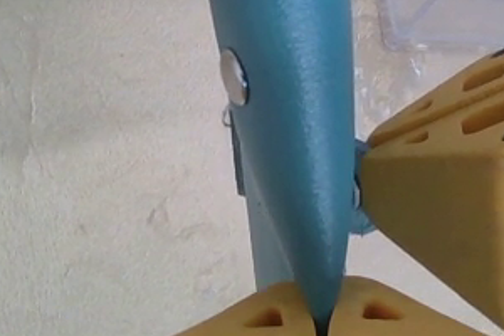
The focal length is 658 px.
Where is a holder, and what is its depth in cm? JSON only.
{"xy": [289, 96], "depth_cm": 7.1}
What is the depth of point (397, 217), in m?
0.122
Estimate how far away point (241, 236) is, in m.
0.262
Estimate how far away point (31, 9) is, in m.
0.239
